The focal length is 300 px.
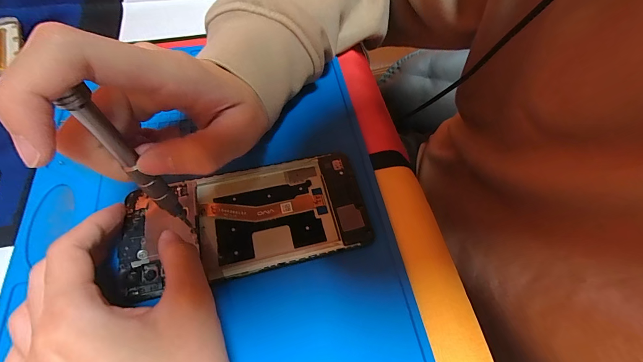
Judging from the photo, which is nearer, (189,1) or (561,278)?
(561,278)

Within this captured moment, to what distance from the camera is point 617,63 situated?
18.3 cm

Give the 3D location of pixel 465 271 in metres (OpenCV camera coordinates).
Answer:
(0.137, 0.087, 0.287)

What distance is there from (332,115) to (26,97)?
0.613 ft

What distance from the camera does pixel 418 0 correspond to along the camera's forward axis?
293 millimetres

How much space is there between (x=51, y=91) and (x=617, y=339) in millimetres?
265

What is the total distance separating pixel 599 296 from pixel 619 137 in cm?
9.4

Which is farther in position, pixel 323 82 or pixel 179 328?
pixel 323 82

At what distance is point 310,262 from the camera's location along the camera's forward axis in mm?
186

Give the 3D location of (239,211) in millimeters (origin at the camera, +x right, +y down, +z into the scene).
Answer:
(-54, 20, 197)

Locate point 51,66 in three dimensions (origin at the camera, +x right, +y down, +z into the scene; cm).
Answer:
(-8.1, -3.4, 9.0)

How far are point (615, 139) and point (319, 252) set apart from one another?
191 millimetres

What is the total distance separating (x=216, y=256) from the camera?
18.2 cm

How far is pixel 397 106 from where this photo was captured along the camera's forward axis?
1.942 ft

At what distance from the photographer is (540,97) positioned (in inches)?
9.77

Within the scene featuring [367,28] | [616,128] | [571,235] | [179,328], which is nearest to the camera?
[179,328]

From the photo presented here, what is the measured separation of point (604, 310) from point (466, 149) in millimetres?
262

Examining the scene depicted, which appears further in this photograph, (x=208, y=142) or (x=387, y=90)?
(x=387, y=90)

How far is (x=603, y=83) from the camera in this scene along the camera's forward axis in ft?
0.630

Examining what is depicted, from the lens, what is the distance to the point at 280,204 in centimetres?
20.1

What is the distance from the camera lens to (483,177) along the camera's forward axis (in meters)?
0.358

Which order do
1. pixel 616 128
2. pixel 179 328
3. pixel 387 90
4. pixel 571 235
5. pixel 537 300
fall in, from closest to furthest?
1. pixel 179 328
2. pixel 616 128
3. pixel 537 300
4. pixel 571 235
5. pixel 387 90
